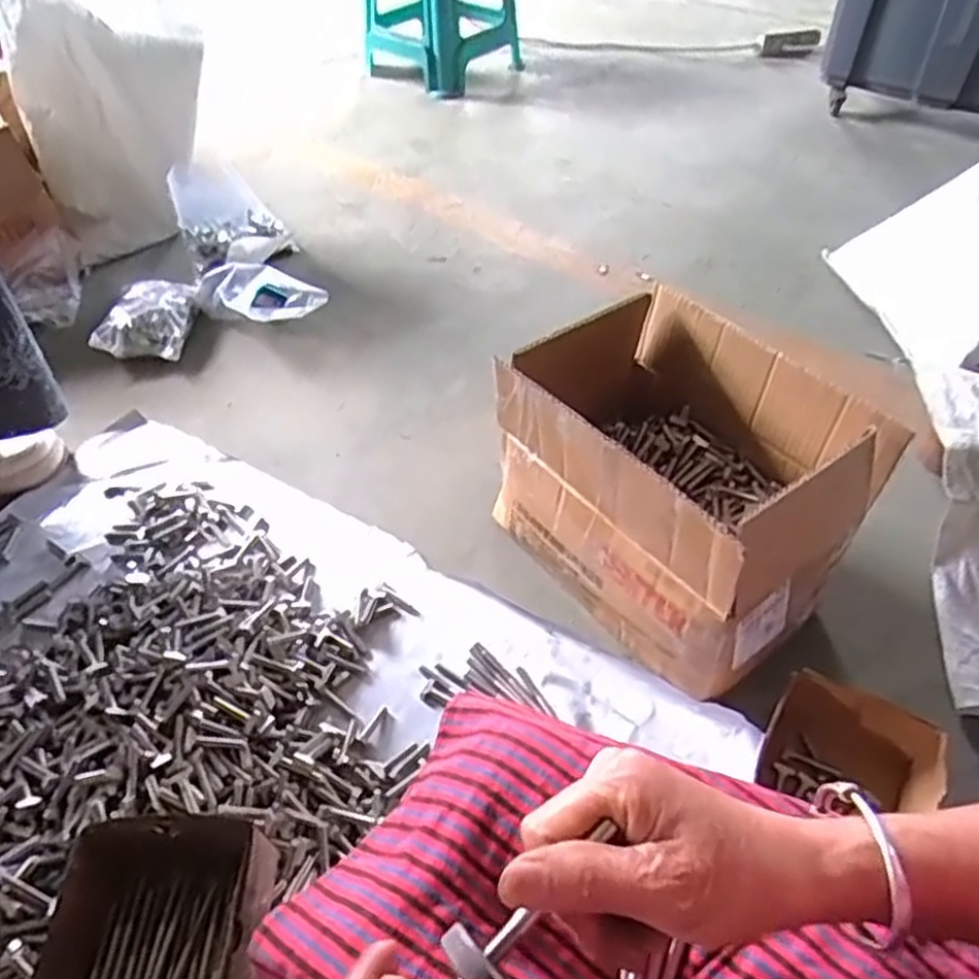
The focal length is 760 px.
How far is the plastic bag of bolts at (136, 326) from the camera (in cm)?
126.2
